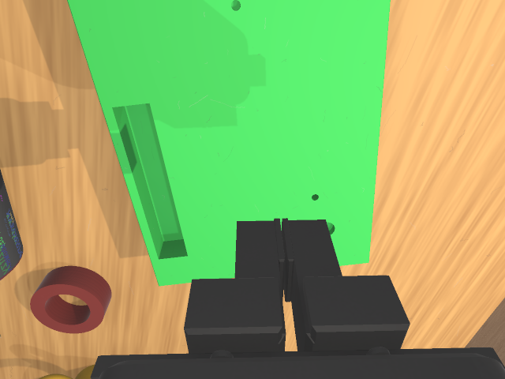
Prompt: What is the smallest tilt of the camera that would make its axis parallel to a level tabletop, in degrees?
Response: Approx. 60°.

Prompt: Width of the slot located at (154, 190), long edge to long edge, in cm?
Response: Approx. 2 cm.

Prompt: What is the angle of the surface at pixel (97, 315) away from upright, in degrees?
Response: Approx. 90°.

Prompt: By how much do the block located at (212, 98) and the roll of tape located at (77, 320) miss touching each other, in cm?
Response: Approx. 6 cm.

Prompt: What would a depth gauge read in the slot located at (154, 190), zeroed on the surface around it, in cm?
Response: Approx. 2 cm.

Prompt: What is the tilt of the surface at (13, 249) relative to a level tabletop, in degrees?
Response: Approx. 88°.

